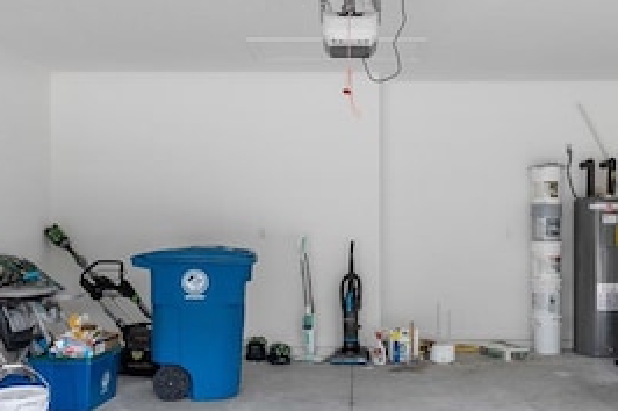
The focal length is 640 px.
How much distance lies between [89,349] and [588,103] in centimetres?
500

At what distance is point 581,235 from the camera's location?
19.1ft

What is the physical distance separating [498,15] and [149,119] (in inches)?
132

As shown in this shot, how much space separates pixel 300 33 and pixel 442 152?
2.12 metres

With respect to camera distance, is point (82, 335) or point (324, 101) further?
point (324, 101)

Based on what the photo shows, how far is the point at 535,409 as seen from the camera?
3992 millimetres

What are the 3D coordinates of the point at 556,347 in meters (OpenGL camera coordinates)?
(2.33, -1.34, -5.77)

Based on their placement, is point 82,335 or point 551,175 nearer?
point 82,335

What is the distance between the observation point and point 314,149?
6.12 meters

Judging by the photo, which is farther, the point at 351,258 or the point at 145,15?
the point at 351,258

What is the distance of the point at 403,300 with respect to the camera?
244 inches

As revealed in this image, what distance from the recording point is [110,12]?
173 inches

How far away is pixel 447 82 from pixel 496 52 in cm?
107

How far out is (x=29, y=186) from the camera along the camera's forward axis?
5.72 m

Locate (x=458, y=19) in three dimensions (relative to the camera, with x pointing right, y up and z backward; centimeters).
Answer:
(102, 123, -438)

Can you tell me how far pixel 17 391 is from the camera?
3.11 meters

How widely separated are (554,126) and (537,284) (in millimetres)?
1559

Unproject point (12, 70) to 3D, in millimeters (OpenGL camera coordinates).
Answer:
(-2420, 1078, -5511)

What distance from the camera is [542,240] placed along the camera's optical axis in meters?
5.83

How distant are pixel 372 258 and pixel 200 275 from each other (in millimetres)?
2280

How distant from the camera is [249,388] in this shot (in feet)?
15.3
